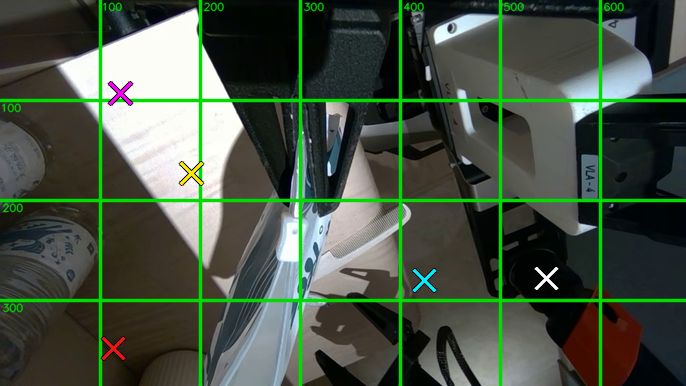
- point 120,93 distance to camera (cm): 28.4
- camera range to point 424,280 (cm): 159.5
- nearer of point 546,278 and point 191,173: point 191,173
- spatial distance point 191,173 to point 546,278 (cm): 53.2
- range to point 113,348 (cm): 39.4
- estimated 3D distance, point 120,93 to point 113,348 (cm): 29.7
